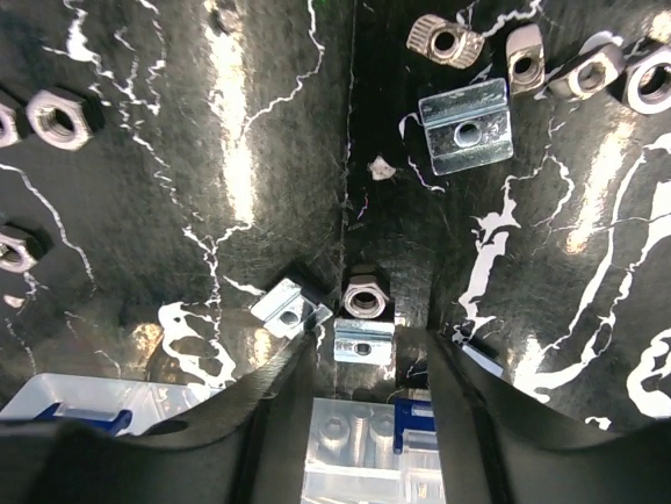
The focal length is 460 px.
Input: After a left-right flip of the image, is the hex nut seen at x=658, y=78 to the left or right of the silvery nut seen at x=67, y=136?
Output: left
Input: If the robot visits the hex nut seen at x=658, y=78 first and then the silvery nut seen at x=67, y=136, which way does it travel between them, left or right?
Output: left
